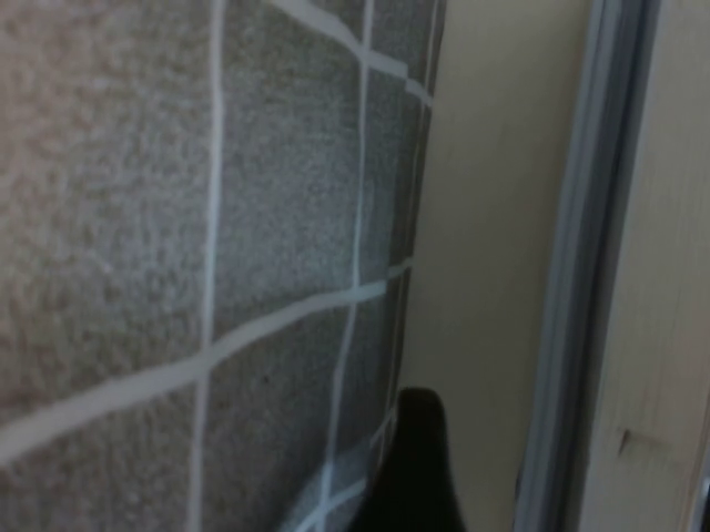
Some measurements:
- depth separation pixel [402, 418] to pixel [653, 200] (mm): 34
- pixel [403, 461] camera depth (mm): 87
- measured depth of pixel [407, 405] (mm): 106
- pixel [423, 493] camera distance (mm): 80
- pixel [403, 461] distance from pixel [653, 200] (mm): 81
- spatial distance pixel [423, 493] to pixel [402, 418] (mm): 21
